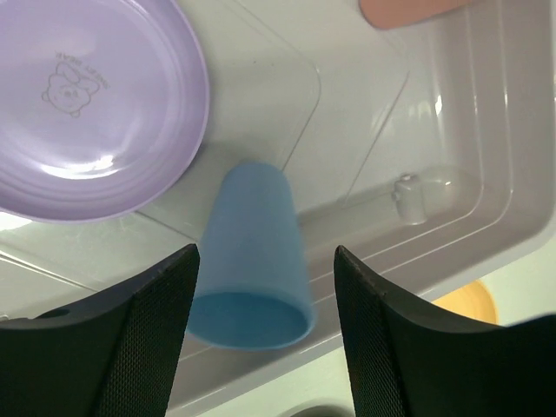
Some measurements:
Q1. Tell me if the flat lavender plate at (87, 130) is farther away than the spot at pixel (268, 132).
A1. Nope.

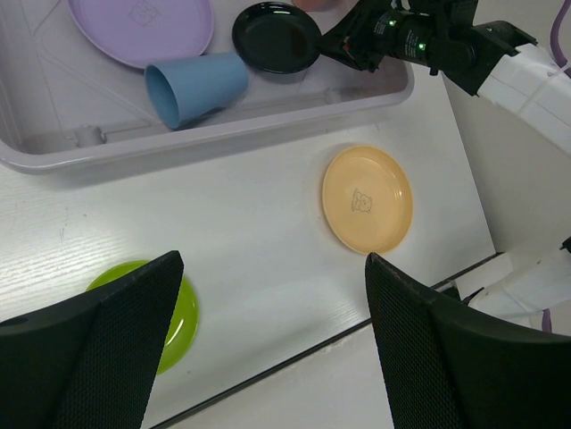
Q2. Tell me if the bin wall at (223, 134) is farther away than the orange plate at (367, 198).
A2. Nope.

